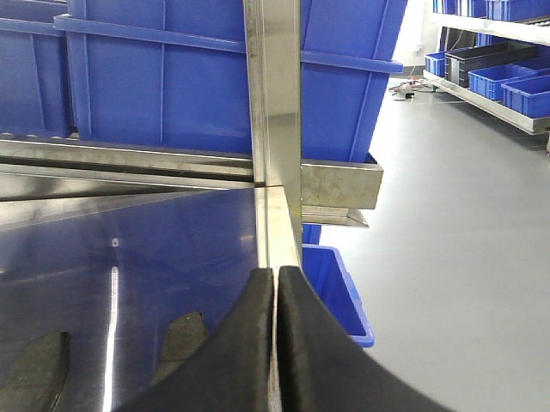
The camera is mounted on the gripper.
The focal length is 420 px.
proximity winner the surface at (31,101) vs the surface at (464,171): the surface at (31,101)
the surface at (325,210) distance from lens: 667 mm
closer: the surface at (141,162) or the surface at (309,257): the surface at (141,162)
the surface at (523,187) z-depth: 2392 mm
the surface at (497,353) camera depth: 1364 mm
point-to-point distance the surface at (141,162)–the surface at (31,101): 199 mm
